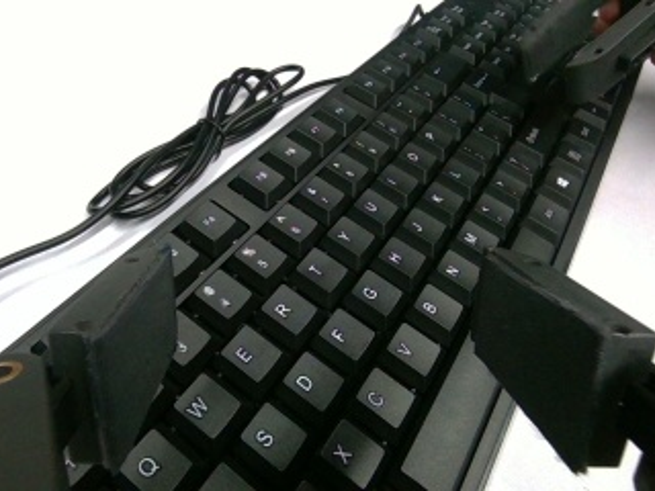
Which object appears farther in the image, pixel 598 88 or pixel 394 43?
pixel 394 43

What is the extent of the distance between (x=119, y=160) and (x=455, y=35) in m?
0.212

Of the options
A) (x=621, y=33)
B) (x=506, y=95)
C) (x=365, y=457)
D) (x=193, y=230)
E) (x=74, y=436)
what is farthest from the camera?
(x=506, y=95)

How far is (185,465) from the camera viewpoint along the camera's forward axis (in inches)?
4.27

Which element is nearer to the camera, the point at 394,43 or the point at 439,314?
the point at 439,314

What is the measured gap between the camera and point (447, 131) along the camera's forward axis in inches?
8.49

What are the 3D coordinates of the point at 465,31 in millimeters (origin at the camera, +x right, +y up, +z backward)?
(84, 131, -280)

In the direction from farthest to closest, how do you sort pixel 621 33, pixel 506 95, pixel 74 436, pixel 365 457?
1. pixel 506 95
2. pixel 621 33
3. pixel 365 457
4. pixel 74 436

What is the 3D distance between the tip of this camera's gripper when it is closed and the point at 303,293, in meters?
0.038

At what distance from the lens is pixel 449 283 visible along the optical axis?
16.2 centimetres

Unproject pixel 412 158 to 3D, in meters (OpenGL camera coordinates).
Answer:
(0.036, 0.037, -0.196)

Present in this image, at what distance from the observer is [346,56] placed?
0.897 feet

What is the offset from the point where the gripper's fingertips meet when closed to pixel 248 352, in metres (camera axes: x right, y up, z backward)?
(-0.022, -0.024, -0.015)

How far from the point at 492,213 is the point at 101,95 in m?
0.192

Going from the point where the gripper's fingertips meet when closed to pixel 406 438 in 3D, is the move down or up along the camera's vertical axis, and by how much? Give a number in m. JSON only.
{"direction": "down", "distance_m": 0.048}

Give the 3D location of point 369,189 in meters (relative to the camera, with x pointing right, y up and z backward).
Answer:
(0.016, 0.023, -0.181)

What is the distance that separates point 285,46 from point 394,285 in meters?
0.181

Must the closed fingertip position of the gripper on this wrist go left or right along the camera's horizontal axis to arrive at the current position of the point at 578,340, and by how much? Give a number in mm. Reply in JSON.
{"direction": "right", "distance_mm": 39}

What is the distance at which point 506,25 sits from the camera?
0.962ft

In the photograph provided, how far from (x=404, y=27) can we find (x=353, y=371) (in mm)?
235

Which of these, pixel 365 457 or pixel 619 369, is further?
pixel 365 457

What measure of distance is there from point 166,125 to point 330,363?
5.59 inches

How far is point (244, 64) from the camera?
25.0cm

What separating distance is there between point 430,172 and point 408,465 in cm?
11.9

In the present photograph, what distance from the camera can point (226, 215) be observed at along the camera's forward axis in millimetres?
154

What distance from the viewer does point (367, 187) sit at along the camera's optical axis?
0.611 ft

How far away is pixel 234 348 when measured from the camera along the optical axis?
5.06 inches
